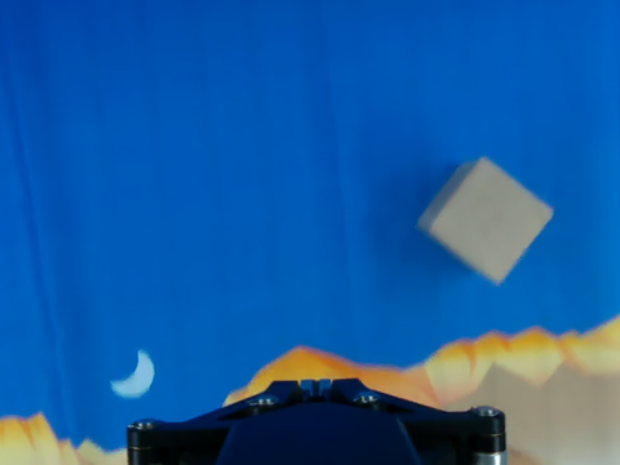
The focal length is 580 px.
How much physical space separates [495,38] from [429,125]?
0.079 metres

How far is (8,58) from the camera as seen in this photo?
17.68 inches

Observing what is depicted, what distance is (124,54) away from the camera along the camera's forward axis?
445mm

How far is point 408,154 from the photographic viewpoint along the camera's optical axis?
0.441 m

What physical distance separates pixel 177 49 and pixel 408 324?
0.894 feet

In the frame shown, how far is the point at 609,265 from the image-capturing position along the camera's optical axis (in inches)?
17.28

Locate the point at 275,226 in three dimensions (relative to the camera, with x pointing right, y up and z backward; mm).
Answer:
(-26, 4, -448)

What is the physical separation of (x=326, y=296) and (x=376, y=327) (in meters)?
0.046

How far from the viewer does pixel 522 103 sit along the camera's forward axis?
43.5cm

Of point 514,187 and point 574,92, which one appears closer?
point 514,187

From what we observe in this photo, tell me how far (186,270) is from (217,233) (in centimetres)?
3.8

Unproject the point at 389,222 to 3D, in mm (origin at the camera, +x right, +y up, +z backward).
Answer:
(61, 7, -444)

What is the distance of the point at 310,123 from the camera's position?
442 millimetres

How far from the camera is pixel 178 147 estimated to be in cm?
44.8

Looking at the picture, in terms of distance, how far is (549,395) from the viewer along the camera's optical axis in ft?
1.463

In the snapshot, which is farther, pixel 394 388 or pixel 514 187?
pixel 394 388

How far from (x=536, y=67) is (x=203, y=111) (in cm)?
25.1

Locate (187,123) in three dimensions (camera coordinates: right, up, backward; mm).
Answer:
(-93, 83, -446)

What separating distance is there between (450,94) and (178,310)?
264mm

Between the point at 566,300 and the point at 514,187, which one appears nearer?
the point at 514,187

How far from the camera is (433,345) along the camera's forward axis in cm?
44.8
